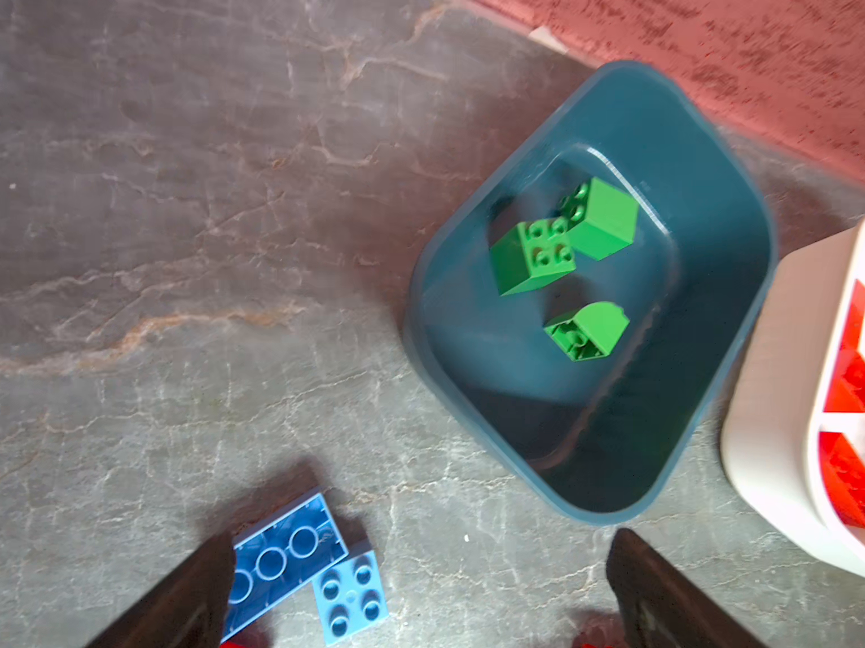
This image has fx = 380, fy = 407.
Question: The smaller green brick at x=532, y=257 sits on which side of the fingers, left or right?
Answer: right

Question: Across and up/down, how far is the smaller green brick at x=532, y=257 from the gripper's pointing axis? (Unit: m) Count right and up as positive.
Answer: 0.067, 0.027

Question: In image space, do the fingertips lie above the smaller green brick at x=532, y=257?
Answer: no

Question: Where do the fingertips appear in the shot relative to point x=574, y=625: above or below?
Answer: above

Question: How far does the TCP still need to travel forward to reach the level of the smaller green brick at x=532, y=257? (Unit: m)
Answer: 0.154

